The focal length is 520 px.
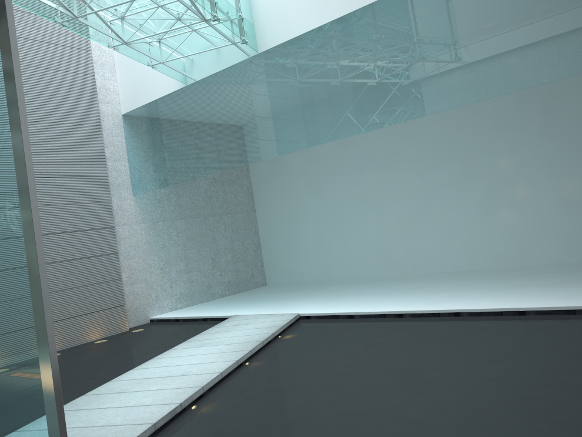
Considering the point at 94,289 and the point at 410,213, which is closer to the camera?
the point at 94,289

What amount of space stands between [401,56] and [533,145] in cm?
244

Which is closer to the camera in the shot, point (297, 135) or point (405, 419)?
point (405, 419)

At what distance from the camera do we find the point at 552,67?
11.9 ft

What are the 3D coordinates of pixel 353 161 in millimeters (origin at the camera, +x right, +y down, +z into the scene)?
(873, -804, 7314)

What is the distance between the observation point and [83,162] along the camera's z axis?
6.04 meters

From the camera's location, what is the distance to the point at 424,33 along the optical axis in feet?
13.7

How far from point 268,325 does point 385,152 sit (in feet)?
10.7

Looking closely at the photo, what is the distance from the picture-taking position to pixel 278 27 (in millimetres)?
5058

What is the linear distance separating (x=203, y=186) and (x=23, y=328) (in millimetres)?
5664

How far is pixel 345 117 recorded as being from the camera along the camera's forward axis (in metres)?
4.67

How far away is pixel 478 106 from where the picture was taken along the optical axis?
6.19 m

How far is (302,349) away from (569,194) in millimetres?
3651

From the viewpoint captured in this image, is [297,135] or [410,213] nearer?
[297,135]

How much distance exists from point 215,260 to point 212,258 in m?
0.07

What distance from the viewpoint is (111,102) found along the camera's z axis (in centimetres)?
666

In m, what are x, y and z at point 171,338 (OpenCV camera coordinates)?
(-1.19, 1.20, 5.24)

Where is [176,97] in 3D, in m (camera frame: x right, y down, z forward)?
(-1.34, -1.42, 6.07)

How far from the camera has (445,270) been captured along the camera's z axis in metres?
6.62

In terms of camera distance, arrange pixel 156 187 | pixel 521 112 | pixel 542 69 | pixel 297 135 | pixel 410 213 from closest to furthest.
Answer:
pixel 542 69 < pixel 297 135 < pixel 521 112 < pixel 156 187 < pixel 410 213

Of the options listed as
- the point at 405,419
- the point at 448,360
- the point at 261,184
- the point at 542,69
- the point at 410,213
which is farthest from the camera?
the point at 261,184

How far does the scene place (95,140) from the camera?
6193 millimetres

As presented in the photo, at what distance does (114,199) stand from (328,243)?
10.0 feet
